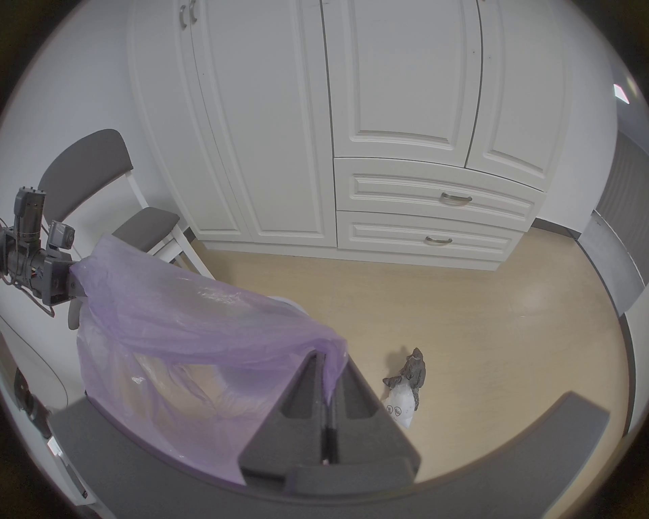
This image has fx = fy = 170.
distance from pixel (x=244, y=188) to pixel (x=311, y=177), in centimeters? Approximately 26.6 cm.
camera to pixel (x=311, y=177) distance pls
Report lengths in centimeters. Approximately 53.3 cm.
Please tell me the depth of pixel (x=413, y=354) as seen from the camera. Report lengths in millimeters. Approximately 413 mm.
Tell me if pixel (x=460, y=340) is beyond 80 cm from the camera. No.
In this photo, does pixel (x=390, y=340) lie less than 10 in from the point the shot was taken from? No.
